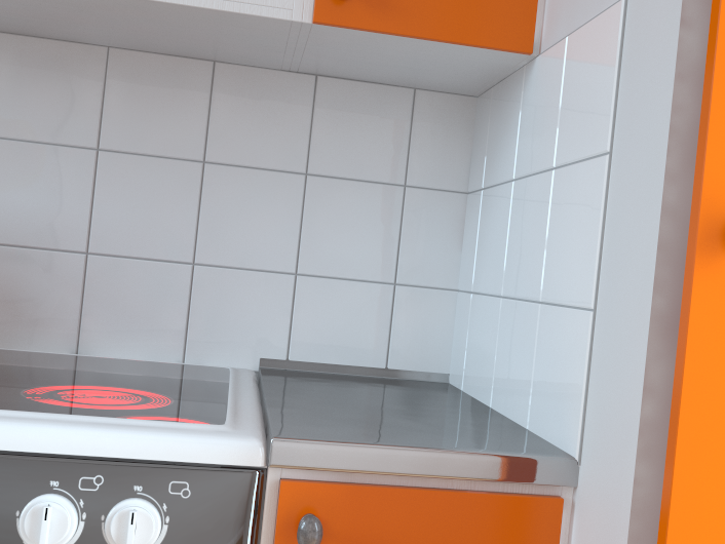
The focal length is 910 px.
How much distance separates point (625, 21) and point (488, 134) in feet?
1.86

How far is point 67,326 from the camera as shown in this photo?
5.37 ft

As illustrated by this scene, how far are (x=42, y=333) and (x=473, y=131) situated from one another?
871 mm

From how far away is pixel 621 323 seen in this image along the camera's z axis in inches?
39.0

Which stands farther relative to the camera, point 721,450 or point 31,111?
point 31,111

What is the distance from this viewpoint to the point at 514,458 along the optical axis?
1.06 meters

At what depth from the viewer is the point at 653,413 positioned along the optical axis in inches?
36.5

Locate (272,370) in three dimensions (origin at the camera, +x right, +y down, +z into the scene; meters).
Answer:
(-0.16, 0.18, 1.65)

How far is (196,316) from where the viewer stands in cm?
167

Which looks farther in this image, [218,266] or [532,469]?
[218,266]

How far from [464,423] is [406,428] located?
122mm

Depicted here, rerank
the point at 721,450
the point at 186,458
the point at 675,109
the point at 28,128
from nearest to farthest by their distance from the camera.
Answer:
the point at 721,450 → the point at 675,109 → the point at 186,458 → the point at 28,128

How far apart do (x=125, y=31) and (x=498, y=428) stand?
0.88m

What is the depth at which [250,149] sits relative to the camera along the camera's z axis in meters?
1.68

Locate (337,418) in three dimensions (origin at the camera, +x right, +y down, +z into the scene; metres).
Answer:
(-0.03, 0.19, 1.19)

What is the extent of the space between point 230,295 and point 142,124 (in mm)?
345

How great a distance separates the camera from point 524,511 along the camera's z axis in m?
1.06

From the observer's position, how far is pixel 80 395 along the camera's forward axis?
118 centimetres

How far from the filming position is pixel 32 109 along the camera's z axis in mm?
1624

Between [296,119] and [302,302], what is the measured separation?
1.11 feet

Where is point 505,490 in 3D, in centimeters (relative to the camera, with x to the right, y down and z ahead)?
(17, 26, 107)

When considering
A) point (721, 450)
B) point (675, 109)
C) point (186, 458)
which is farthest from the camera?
point (186, 458)
